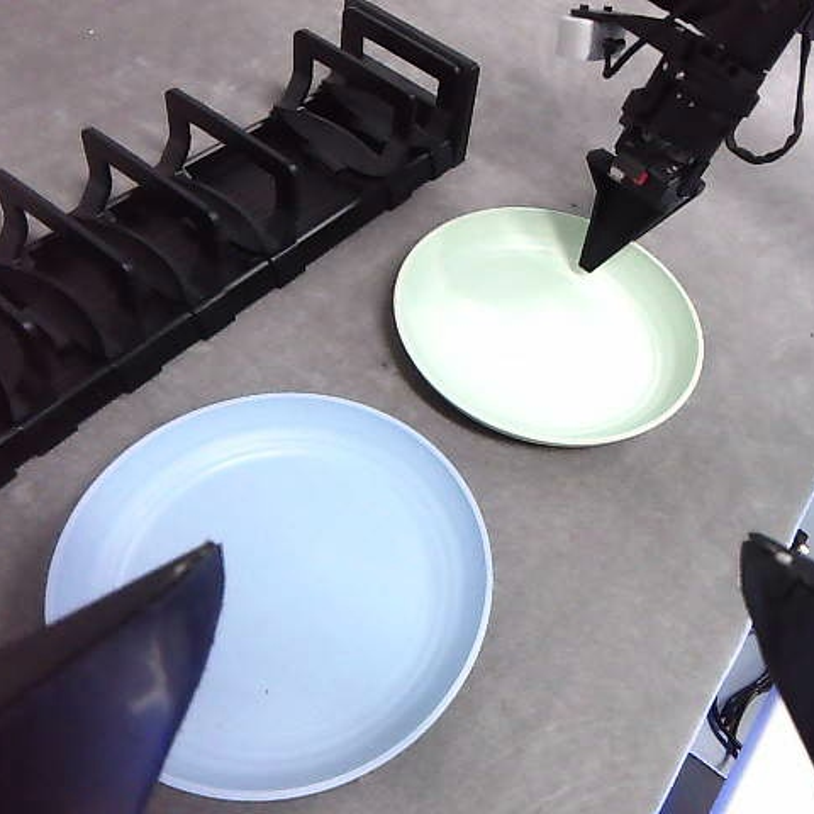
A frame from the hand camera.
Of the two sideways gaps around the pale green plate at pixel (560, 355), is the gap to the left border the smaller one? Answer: no
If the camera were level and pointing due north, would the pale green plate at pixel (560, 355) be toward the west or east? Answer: east
